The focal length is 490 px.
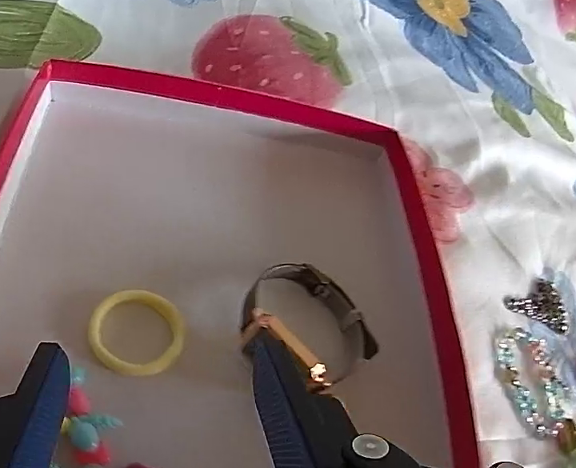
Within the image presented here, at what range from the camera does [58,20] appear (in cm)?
28.0

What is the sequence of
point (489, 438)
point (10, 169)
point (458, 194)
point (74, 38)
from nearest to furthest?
point (10, 169) < point (489, 438) < point (74, 38) < point (458, 194)

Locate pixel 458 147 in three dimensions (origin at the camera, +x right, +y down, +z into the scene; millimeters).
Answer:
(135, -64, 363)

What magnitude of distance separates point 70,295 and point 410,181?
193 millimetres

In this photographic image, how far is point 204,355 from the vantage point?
19.8 cm

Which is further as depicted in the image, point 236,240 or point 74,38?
point 74,38

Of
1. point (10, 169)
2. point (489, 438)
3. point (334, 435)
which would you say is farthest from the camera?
point (489, 438)

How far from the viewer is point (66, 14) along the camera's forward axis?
28.6cm

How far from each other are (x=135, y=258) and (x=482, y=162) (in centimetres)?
28.0

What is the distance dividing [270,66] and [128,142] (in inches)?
5.07

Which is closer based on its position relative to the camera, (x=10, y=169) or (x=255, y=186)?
(x=10, y=169)

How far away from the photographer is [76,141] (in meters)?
0.236

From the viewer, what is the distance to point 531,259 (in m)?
0.339

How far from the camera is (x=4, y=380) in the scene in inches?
6.18

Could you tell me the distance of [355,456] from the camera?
0.256ft

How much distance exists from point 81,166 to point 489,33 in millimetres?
506

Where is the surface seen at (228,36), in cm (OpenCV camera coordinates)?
(-3.8, -14.3, 33.6)

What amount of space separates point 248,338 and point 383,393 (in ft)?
0.234

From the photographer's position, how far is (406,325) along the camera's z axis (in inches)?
9.64

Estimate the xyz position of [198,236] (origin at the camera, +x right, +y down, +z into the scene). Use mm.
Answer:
(-42, 1, 232)

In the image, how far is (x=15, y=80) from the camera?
23.8cm

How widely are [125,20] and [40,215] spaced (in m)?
0.178

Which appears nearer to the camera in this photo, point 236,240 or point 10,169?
point 10,169
